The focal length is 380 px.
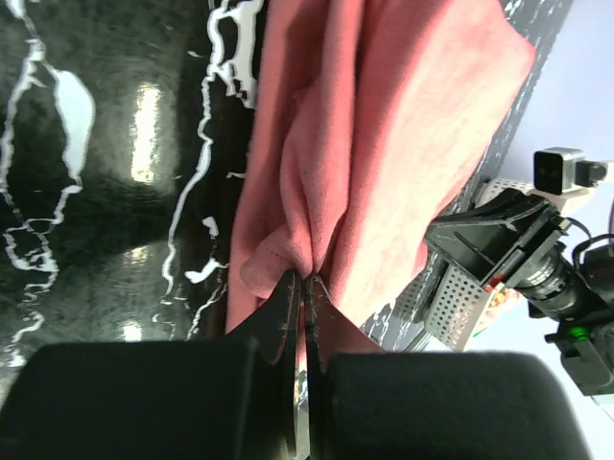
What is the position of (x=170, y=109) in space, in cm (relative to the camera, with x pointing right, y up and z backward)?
(-4.2, 3.8, -11.4)

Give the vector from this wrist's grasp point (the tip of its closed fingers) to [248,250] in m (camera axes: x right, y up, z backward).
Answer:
(-0.023, 0.012, -0.009)

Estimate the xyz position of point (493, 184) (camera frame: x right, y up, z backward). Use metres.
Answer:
(0.307, 0.081, -0.617)

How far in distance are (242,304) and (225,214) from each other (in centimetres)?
4.1

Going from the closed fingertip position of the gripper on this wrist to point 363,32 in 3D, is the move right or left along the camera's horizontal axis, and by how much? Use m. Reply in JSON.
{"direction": "right", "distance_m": 0.023}

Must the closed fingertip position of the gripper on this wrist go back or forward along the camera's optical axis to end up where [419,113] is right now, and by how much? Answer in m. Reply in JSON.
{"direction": "forward", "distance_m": 0.042}

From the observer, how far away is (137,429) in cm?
3.0

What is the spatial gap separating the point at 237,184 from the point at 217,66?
0.151 feet

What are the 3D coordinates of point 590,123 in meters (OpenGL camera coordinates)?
(0.514, 0.201, -0.673)

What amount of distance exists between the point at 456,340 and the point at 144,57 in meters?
0.653

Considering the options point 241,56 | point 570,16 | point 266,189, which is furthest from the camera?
point 570,16

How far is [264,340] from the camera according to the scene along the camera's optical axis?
0.080 meters

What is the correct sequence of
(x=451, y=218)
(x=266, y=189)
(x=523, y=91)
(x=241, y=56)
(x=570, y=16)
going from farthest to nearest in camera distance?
(x=570, y=16)
(x=523, y=91)
(x=451, y=218)
(x=266, y=189)
(x=241, y=56)

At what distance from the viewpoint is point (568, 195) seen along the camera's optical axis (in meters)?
0.351

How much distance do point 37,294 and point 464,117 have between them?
23.9 centimetres

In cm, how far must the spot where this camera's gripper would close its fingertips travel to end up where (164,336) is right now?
6.2

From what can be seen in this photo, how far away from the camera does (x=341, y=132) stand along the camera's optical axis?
0.441 ft

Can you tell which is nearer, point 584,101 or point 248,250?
point 248,250

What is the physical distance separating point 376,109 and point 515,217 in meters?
0.247

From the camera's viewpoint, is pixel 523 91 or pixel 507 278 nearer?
pixel 507 278

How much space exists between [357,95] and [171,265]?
9.7 cm

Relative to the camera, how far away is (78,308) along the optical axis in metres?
0.116

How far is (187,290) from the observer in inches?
6.03

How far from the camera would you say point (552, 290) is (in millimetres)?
353

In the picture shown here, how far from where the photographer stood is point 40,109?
8.7 centimetres

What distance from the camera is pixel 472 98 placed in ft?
0.749
